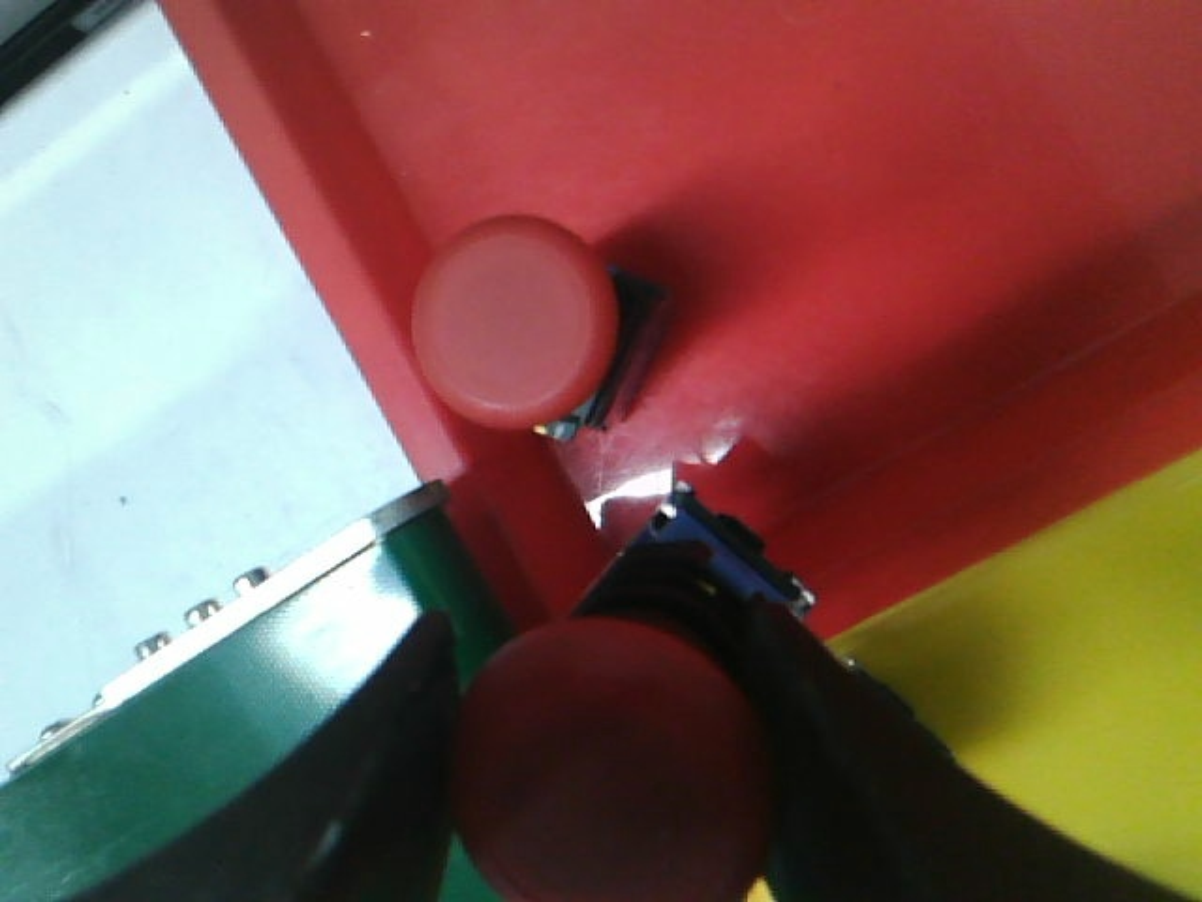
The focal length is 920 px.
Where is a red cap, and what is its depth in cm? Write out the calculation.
Location: (515, 305)
Edge pixels: (515, 217), (515, 427)
Apparent size = 427 - 217 = 210 px
Actual size ≈ 3.8 cm
Depth = focal length × actual size / apparent size = 920 × 3.8 / 210 = 16.6 cm
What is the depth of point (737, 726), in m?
0.097
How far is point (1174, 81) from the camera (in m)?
0.209
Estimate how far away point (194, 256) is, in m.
0.265
